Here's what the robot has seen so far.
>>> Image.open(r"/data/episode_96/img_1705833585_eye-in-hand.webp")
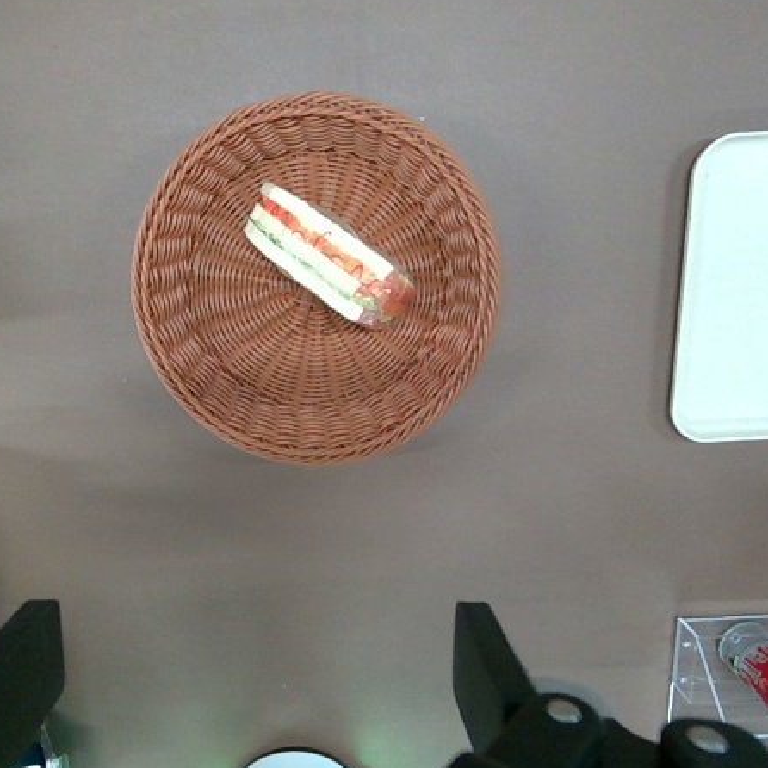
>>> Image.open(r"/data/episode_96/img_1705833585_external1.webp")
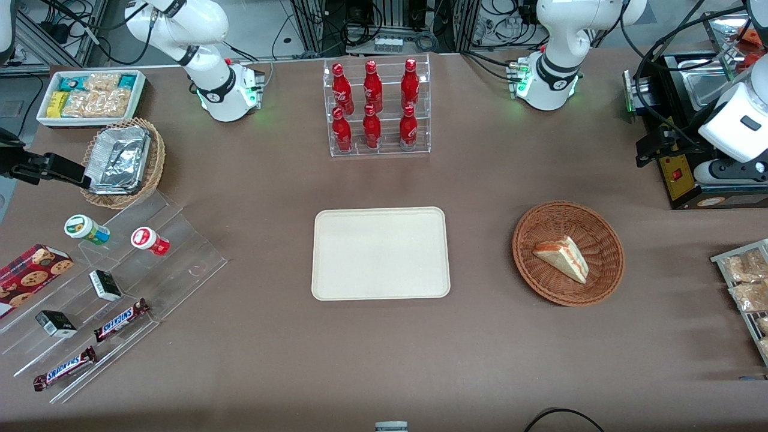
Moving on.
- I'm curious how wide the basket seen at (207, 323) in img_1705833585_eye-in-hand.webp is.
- About 0.293 m.
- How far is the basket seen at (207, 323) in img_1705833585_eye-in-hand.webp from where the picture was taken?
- About 0.585 m.
